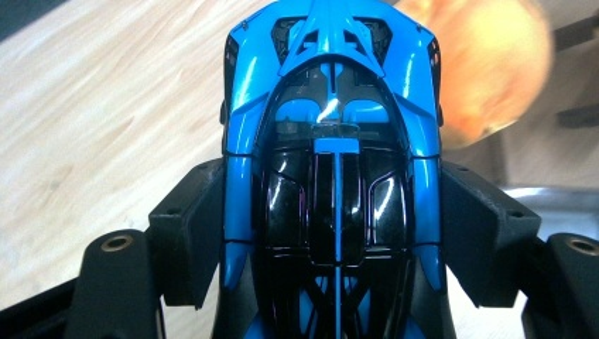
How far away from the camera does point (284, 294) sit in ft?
0.25

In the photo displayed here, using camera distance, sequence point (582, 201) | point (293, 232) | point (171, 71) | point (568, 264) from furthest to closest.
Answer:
point (171, 71) > point (582, 201) > point (293, 232) > point (568, 264)

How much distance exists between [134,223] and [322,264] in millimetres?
254

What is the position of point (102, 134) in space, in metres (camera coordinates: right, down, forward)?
(-0.200, -0.035, 0.308)

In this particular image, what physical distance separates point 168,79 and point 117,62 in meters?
0.07

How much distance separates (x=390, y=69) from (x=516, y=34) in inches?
7.59

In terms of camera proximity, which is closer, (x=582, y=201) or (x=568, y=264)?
(x=568, y=264)

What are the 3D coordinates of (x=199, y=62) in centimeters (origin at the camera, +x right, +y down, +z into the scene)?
(-10.8, -11.6, 33.0)

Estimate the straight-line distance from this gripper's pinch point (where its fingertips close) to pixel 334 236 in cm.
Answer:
3.8

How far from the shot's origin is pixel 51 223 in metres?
0.28

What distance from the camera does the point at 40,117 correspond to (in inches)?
12.60

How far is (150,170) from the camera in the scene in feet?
0.96

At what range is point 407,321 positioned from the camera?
0.07m

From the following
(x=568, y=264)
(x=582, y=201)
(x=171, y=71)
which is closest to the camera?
(x=568, y=264)

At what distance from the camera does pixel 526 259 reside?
2.66 inches

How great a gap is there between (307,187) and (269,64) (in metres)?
0.04

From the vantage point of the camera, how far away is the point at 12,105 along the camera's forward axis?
1.074 ft

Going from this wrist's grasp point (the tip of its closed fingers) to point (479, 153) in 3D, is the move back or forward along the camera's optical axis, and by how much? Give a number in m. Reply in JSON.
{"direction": "forward", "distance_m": 0.167}

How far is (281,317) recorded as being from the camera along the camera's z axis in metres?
0.08

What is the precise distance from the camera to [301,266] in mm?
77

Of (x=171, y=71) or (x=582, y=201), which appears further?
(x=171, y=71)

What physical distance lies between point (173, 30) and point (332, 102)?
335 mm

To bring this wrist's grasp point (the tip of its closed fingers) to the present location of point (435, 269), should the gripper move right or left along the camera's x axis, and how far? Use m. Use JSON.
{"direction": "right", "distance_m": 0.025}

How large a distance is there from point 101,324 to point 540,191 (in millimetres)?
326

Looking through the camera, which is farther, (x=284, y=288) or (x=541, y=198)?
(x=541, y=198)

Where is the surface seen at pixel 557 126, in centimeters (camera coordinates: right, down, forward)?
(24.2, -4.1, 28.5)

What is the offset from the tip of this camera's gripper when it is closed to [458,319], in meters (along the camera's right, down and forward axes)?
(0.113, 0.109, 0.122)
